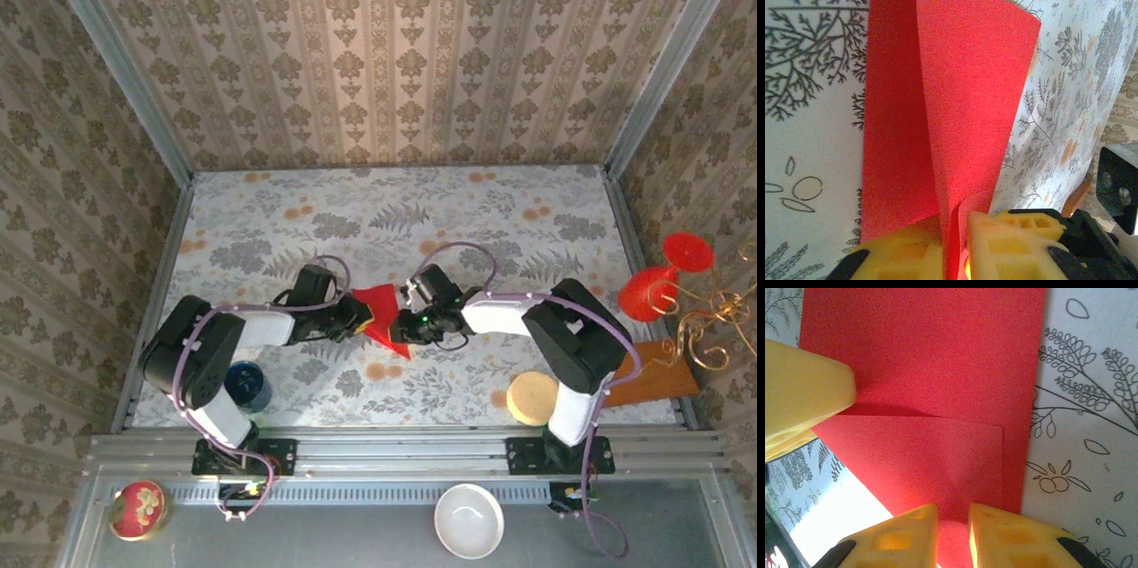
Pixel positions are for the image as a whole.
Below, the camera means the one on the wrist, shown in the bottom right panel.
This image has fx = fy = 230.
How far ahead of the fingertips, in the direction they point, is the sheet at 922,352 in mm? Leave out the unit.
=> 21
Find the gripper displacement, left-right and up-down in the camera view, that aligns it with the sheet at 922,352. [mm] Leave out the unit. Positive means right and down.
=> [-13, -61]
